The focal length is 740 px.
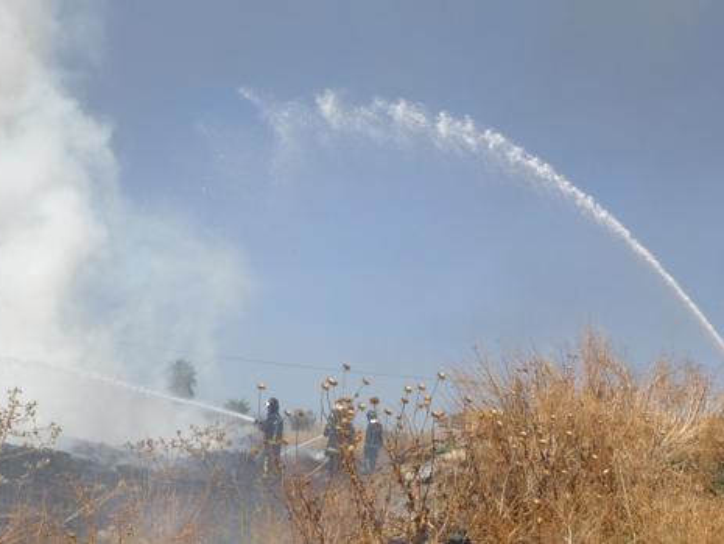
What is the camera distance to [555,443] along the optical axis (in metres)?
6.40

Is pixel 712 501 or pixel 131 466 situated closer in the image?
pixel 712 501

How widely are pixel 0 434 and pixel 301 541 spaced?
2.56 m

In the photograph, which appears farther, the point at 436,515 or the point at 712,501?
the point at 712,501

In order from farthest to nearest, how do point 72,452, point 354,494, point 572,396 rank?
point 72,452
point 572,396
point 354,494

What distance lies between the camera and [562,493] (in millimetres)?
5665

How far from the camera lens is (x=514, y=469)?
19.8ft

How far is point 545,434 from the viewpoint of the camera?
6540 mm

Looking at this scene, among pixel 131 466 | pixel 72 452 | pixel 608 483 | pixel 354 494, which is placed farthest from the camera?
pixel 72 452

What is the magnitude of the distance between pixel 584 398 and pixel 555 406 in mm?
431

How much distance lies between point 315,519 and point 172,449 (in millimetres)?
4410

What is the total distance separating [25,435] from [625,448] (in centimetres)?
523

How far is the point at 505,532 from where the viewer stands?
5.07m

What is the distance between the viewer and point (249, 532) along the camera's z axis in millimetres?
7406

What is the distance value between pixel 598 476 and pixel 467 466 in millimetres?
1145

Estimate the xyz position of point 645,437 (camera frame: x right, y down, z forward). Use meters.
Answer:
(2.83, 1.65, 7.36)

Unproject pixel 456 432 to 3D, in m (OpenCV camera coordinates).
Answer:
(1.01, 1.71, 7.88)

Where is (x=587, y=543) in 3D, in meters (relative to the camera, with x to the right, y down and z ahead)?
(1.53, 1.84, 5.01)

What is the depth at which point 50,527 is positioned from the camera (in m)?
6.53

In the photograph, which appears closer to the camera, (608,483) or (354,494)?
(354,494)

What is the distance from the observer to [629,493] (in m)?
6.09

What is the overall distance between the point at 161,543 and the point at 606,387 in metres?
4.98

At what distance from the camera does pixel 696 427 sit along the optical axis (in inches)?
326
